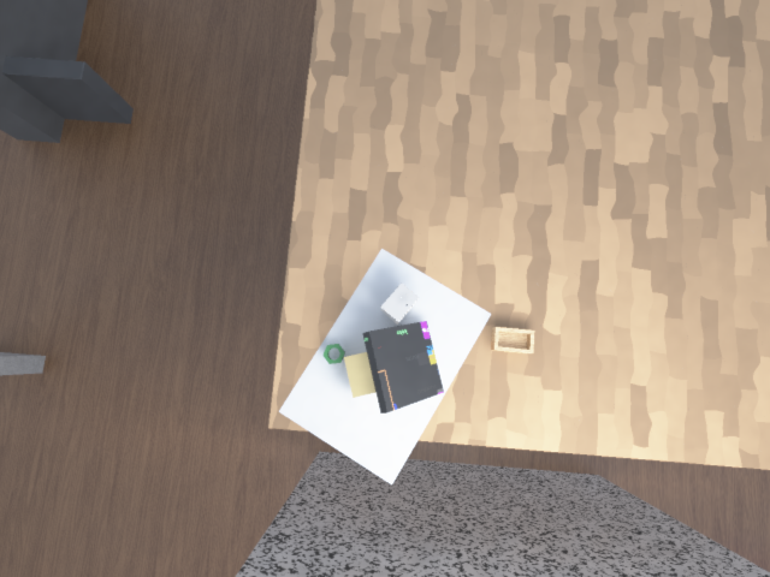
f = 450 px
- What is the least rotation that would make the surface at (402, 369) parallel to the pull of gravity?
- Around 48 degrees
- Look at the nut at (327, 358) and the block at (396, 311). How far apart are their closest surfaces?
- Around 11.0 centimeters
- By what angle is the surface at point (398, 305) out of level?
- Around 3 degrees
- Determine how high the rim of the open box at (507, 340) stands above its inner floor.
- Around 2.5 centimeters
